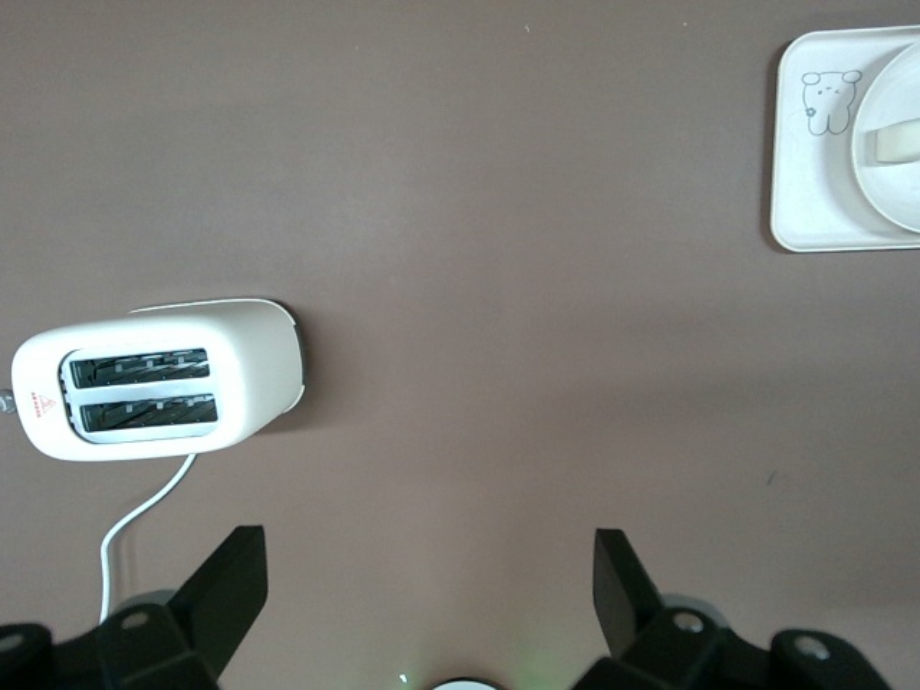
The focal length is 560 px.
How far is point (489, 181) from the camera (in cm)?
60.7
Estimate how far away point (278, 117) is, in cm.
60.5
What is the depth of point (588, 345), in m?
0.633
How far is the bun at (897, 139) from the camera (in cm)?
54.6
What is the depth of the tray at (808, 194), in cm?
56.8
